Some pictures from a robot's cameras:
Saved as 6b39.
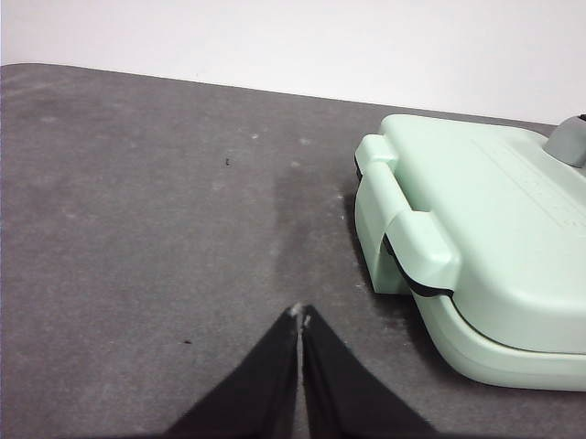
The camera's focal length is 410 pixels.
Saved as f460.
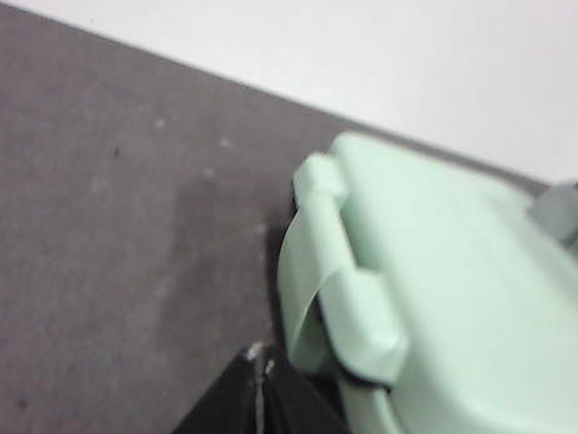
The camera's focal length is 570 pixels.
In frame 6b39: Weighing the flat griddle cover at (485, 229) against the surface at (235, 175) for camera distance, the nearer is the flat griddle cover at (485, 229).
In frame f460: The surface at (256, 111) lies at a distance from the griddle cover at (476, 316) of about 17.2 in.
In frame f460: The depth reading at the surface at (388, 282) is 10.5 in.
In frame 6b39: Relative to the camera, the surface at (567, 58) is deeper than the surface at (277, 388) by 24.6 in.
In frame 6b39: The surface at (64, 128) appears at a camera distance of 18.4 in.
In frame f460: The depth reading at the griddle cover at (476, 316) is 10.2 in.
